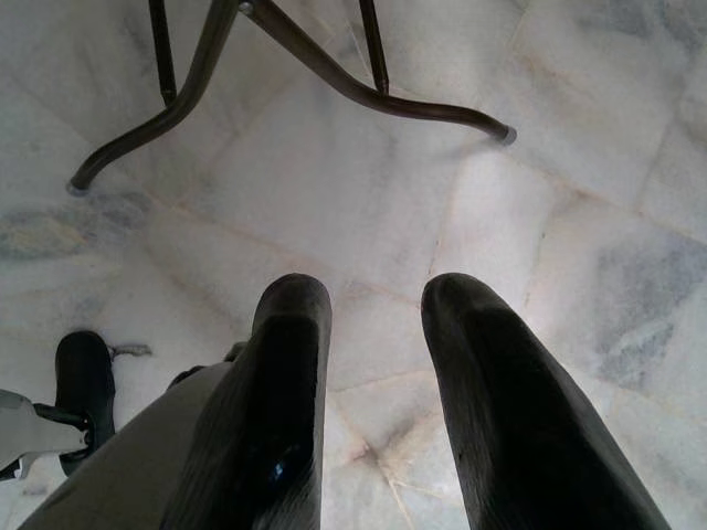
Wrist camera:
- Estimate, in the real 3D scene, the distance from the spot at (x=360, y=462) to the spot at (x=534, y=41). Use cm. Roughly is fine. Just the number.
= 66
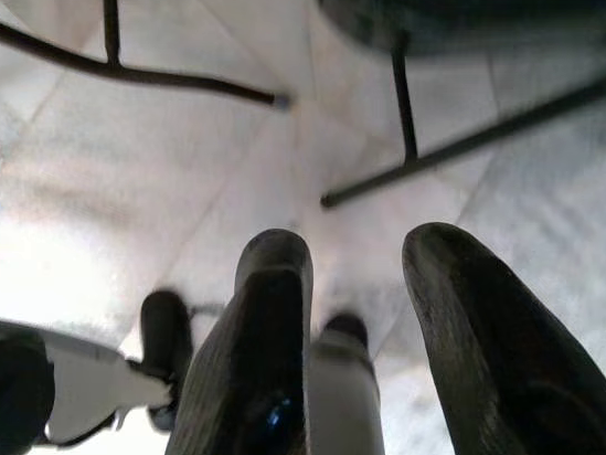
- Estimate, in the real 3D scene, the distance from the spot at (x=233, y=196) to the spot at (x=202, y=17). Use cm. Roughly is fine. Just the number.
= 28
